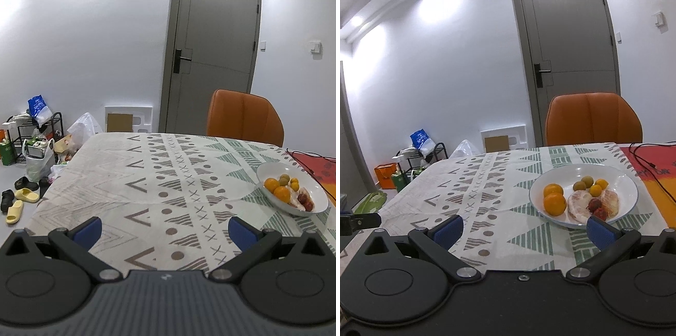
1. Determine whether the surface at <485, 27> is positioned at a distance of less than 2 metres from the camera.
Yes
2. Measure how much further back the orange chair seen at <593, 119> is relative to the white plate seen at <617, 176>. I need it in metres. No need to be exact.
0.5 metres
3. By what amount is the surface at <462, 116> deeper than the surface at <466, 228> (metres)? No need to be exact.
1.5 metres
